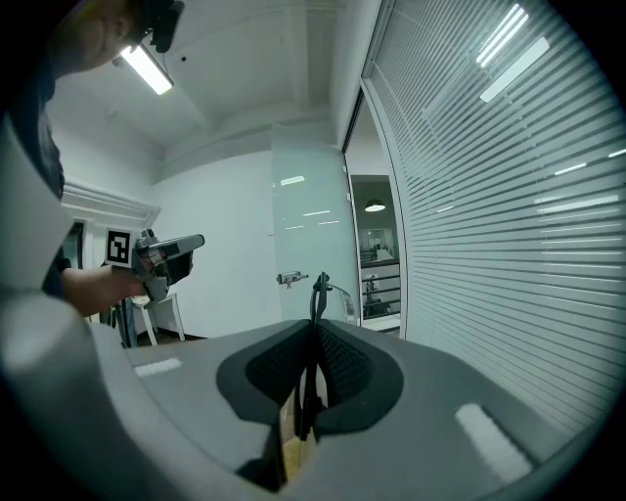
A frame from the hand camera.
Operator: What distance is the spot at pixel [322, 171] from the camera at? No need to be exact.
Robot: about 55 inches
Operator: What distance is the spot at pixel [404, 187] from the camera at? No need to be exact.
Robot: about 24 inches
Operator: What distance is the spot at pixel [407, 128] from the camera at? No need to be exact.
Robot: about 20 inches
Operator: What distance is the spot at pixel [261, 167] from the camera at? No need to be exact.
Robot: about 66 inches
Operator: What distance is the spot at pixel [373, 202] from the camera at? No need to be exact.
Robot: about 92 inches
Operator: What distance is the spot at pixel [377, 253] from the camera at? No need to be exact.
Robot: about 88 inches
